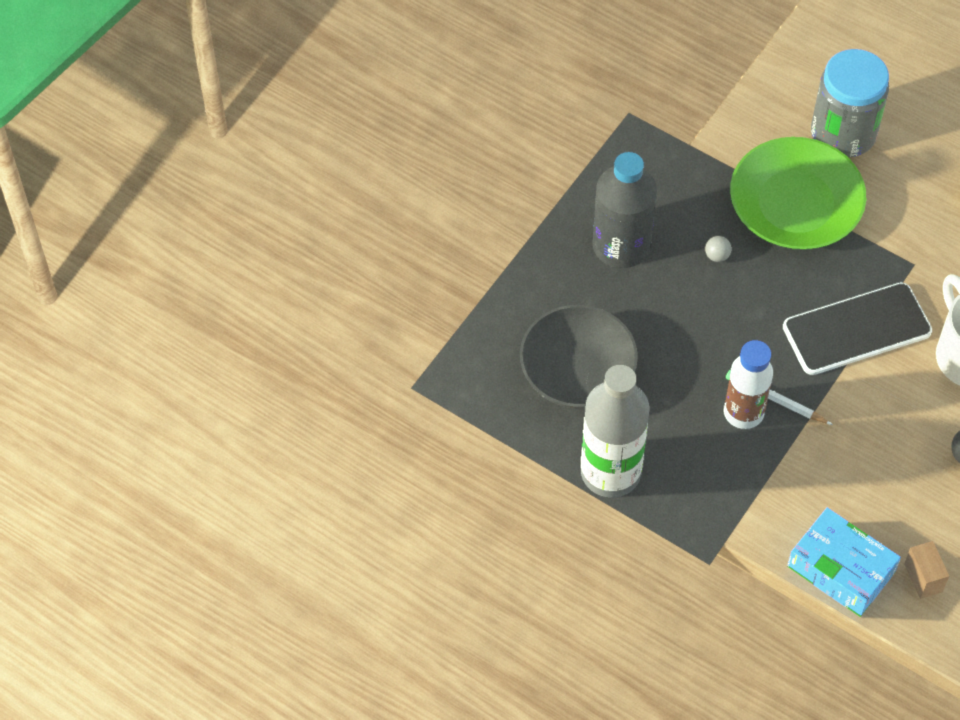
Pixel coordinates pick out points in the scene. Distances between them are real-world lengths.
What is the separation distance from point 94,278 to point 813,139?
125.4 cm

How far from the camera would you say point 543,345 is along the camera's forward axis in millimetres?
2380

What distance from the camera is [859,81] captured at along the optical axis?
2.43 m

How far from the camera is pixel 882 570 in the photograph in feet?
7.28

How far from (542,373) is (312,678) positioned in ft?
2.65

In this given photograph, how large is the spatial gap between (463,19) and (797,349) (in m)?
1.34

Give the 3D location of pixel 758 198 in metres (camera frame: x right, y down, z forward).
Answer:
(0.308, -0.179, 2.483)

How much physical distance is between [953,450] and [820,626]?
0.78m

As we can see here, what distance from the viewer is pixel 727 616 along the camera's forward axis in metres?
3.04

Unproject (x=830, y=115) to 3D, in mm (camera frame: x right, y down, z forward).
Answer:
(384, -268, 2458)

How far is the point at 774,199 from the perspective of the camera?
2.48 meters

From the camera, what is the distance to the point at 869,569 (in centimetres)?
222.0

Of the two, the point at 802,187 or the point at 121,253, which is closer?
the point at 802,187

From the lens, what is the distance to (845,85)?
2.43 metres

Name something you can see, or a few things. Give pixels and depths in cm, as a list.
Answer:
- bowl (574, 352): 238.5 cm
- jar (851, 101): 242.5 cm

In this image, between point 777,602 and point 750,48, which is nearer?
point 777,602

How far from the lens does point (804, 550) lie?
2231mm

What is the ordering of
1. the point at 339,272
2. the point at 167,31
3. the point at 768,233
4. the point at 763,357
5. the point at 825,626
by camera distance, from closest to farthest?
the point at 763,357 < the point at 768,233 < the point at 825,626 < the point at 339,272 < the point at 167,31
